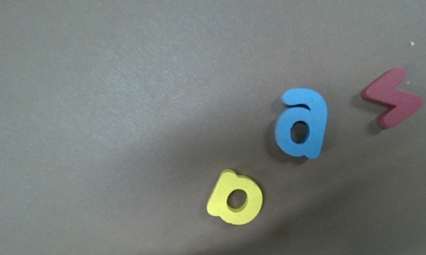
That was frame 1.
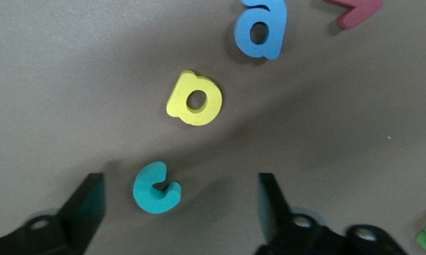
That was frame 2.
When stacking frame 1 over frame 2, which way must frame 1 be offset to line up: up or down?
Up
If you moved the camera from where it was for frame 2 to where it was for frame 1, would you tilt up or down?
Up
